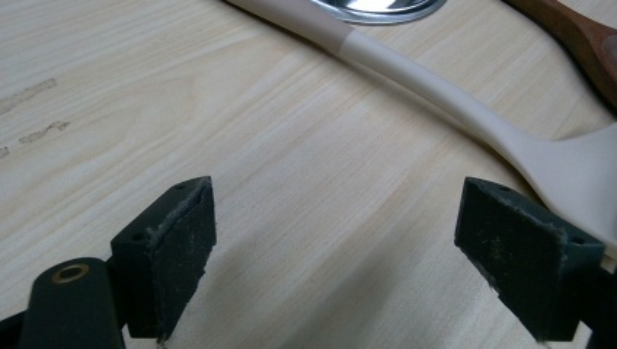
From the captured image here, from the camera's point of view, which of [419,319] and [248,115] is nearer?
[419,319]

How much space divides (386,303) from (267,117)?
9.6 centimetres

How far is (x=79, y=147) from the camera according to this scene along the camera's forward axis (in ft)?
0.433

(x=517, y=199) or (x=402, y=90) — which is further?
(x=402, y=90)

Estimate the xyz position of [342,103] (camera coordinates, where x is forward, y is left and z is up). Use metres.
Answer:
(0.160, -0.017, 0.036)

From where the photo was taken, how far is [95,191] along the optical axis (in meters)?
0.124

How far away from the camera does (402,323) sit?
0.370 ft

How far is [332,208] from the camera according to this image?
5.18 inches

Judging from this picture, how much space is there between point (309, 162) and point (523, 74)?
0.480ft

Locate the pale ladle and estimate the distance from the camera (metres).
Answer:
(464,109), 0.151 metres

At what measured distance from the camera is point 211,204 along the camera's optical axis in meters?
0.089

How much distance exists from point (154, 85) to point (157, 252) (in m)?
0.117

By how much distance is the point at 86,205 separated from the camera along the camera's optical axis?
0.121 m

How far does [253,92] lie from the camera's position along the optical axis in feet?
0.516

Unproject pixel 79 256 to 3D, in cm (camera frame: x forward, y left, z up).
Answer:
(11.2, 8.2, -2.9)

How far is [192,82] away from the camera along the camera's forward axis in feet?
0.513

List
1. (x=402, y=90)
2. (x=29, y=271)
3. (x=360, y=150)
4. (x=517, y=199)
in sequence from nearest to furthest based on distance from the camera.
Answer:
(x=517, y=199) → (x=29, y=271) → (x=360, y=150) → (x=402, y=90)

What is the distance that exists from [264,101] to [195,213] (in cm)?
9.0
